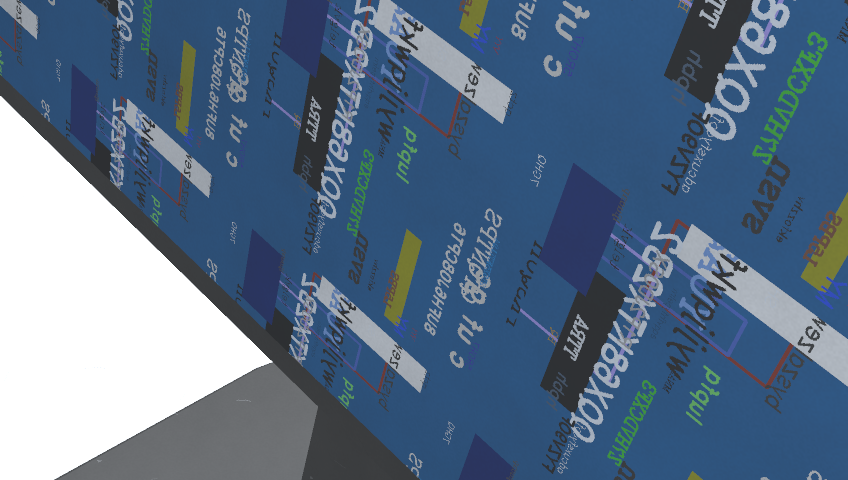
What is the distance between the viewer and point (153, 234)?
44.6 cm

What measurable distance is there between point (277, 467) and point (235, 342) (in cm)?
7.9

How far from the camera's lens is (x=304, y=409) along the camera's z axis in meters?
0.546

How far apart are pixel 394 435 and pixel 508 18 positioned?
14.8cm

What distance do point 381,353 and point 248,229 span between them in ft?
0.202

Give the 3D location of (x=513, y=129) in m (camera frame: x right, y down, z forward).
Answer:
(0.021, -0.026, 0.301)

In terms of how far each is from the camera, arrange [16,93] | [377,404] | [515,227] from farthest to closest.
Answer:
1. [16,93]
2. [377,404]
3. [515,227]

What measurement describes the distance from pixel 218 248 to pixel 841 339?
22.0 centimetres

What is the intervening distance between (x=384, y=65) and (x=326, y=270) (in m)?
0.077

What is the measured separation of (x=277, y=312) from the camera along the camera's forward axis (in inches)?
15.99

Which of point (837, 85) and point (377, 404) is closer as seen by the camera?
point (837, 85)

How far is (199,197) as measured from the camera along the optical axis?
414mm

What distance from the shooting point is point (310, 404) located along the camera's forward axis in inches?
21.61

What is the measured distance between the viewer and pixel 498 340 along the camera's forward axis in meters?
0.334

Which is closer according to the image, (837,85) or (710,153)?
(837,85)

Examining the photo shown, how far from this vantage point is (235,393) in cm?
54.5

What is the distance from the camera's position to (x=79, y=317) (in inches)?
22.51

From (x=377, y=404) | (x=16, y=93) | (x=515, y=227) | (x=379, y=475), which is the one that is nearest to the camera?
(x=515, y=227)

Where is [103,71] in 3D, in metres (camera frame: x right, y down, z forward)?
(-0.107, -0.056, 0.427)

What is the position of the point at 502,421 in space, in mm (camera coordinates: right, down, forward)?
(21, 49, 345)

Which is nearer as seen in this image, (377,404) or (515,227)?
(515,227)

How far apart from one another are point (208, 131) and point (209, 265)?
2.05 inches

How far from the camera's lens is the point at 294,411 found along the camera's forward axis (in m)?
0.544
